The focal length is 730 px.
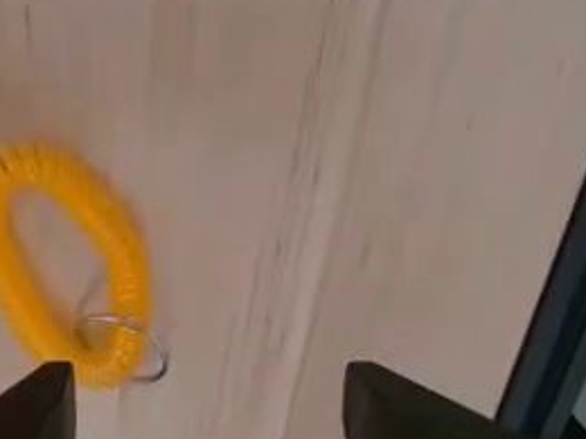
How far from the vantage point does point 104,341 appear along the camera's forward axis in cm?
17.8

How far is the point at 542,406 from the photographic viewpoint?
216mm

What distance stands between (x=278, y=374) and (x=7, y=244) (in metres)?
0.08

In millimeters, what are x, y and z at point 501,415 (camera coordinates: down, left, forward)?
(55, -57, 215)

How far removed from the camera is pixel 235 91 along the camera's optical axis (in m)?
0.16

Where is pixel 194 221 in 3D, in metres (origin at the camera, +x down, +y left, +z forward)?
(0.001, 0.023, 0.171)

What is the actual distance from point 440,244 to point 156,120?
0.249ft

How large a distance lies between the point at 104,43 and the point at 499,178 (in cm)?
9.6

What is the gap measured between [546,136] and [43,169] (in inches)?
4.49

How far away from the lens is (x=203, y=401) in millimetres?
193

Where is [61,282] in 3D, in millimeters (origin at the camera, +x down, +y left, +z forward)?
(15, 56, 170)

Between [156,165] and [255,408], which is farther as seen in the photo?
[255,408]

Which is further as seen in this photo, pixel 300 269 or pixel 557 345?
pixel 557 345

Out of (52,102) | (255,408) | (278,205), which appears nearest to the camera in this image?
(52,102)

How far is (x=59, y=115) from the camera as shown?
0.15 metres

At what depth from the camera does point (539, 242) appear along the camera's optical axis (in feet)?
0.63

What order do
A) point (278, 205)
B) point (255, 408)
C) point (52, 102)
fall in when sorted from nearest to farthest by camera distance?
point (52, 102) < point (278, 205) < point (255, 408)

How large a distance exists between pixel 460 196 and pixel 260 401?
7.3 centimetres

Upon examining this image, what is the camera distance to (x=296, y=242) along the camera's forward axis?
0.587ft

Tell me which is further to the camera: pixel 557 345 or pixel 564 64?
pixel 557 345

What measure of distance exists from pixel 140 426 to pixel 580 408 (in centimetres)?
12.3

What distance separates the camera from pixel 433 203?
182 millimetres

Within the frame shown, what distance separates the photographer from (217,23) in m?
0.15
